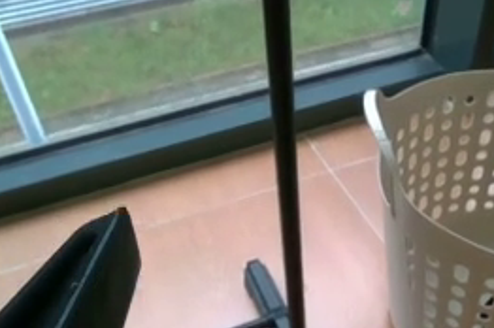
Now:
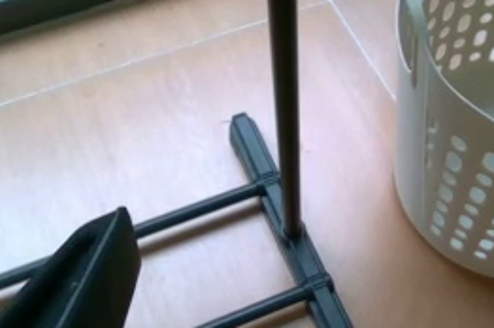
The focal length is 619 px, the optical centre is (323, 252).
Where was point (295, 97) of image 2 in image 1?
[296, 227]
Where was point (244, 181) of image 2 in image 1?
[256, 316]
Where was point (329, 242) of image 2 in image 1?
out of view
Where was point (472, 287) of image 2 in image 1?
out of view
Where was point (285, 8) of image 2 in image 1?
[287, 155]
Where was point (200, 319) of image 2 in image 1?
out of view
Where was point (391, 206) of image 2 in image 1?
out of view
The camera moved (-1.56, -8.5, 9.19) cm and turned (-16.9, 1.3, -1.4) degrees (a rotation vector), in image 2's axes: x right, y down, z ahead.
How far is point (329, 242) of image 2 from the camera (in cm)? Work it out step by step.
In image 1: out of view, so can't triangulate
Depth by eye ≈ 81.2 cm
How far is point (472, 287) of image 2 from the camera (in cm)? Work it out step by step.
In image 1: out of view, so can't triangulate
Depth by eye ≈ 79.2 cm
